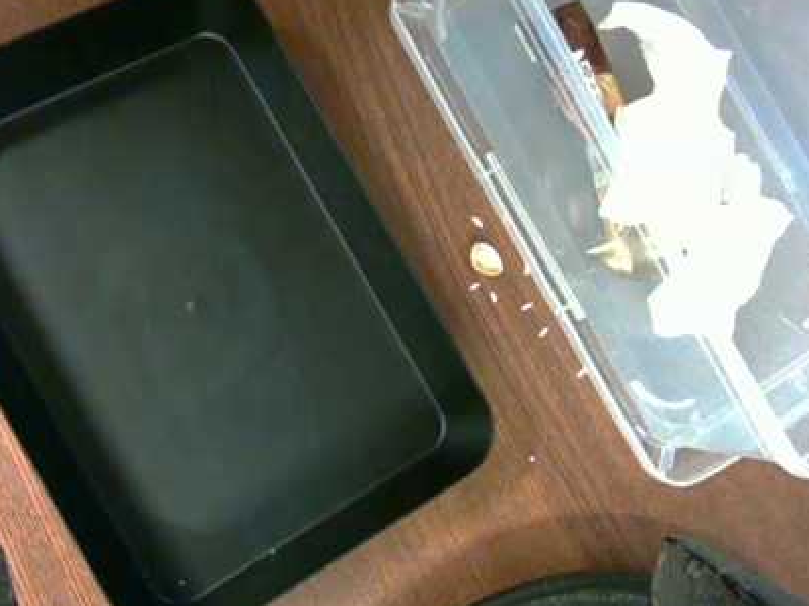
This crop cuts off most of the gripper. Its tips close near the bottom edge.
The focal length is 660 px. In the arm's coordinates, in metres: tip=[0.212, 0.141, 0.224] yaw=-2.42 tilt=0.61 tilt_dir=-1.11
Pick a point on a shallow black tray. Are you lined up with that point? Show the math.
Shallow black tray: at (207, 341)
Where the gripper would land if lowered straight down: (249, 473)
Gap right in the image: about -0.023 m
Gap up in the image: about 0.065 m
Image right, in the arm's axes = (cos(yaw), sin(yaw)) = (cos(-2.42), sin(-2.42)) = (-0.751, -0.661)
Image up, in the arm's axes = (-sin(yaw), cos(yaw)) = (0.661, -0.751)
Move = gap right * image right + gap up * image up = -0.023 * (-0.751, -0.661) + 0.065 * (0.661, -0.751) = (0.060, -0.034) m
New position = tip + move = (0.212, 0.141) + (0.060, -0.034) = (0.272, 0.107) m
Distance to move = sqrt(0.060^2 + (-0.034)^2) = 0.069 m
Lined up (within 0.02 m)? 0.069 >= 0.02, so no
